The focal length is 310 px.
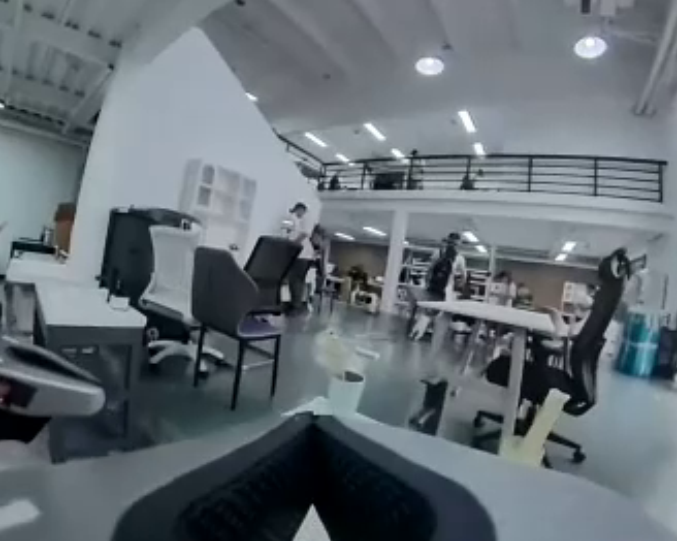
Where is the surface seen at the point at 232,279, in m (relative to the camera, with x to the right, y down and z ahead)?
(-0.492, 0.044, 1.392)

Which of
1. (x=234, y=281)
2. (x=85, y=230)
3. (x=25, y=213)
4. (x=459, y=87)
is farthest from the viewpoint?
(x=459, y=87)

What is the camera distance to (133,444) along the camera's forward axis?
113.5 cm

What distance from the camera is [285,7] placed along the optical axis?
485.4cm

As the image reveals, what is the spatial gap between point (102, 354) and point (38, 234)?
12.889 feet

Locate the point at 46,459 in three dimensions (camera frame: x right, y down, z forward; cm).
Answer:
(-135.9, 91.1, 98.0)

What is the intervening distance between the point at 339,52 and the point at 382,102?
1.492 m

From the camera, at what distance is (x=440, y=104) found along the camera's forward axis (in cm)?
622.5

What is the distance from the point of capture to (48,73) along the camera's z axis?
2.472 m

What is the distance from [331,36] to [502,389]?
7.014 m

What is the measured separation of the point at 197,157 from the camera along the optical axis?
345.7cm

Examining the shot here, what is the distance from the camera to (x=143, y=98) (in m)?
2.646

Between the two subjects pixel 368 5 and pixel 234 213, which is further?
pixel 368 5

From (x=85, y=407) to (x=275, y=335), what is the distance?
1.537 m

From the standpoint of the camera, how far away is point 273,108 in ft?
25.465

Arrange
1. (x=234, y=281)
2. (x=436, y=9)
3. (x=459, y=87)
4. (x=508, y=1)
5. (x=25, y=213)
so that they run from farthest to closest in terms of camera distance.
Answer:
(x=459, y=87) > (x=436, y=9) > (x=508, y=1) > (x=25, y=213) > (x=234, y=281)

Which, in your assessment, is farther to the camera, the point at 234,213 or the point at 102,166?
the point at 234,213

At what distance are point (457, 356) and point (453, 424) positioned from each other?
206.7 cm

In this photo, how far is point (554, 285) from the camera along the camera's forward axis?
601.6 centimetres

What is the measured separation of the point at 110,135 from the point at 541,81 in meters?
6.957

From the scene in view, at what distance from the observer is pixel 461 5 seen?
4.157m

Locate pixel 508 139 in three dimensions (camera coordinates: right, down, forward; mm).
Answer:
(3547, -2679, 5809)

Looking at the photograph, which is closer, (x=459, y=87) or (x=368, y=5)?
(x=368, y=5)
